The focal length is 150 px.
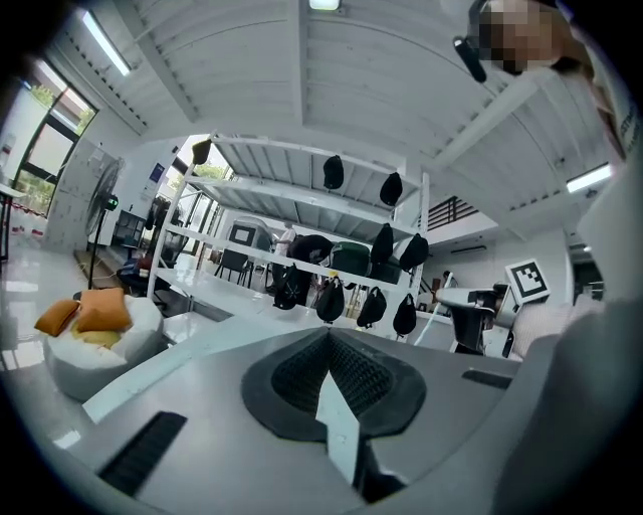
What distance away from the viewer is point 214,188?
41.73 inches

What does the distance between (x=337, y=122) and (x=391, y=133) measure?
0.714m

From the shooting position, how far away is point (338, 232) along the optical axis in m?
1.553

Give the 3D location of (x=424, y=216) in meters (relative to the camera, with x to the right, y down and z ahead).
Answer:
(0.759, -0.294, 1.012)

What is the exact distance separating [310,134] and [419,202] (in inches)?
60.68

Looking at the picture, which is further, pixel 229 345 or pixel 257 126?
pixel 257 126

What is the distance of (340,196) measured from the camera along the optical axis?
1602mm

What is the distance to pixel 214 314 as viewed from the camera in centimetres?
139.5

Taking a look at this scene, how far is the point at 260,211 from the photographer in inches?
58.01

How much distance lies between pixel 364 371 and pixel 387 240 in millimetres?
899

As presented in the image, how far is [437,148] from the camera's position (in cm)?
148.4

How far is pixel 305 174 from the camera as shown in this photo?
135.1 cm

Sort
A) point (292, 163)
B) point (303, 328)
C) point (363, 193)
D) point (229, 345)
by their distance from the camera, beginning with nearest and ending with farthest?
point (229, 345) < point (303, 328) < point (292, 163) < point (363, 193)

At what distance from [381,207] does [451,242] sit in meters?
3.659

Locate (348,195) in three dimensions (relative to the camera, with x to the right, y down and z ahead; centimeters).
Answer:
(25.6, -64.3, 155.6)

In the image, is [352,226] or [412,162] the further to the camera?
[412,162]

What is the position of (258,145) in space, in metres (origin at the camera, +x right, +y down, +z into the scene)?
(-0.524, -0.880, 1.000)

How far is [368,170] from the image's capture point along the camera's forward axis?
1.091 meters

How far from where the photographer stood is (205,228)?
4984mm

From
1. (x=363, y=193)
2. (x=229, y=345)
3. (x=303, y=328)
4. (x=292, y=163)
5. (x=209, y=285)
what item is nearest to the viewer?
(x=229, y=345)

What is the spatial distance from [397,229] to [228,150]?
1.621 m

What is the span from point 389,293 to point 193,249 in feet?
21.815

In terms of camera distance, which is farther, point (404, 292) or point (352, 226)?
point (352, 226)
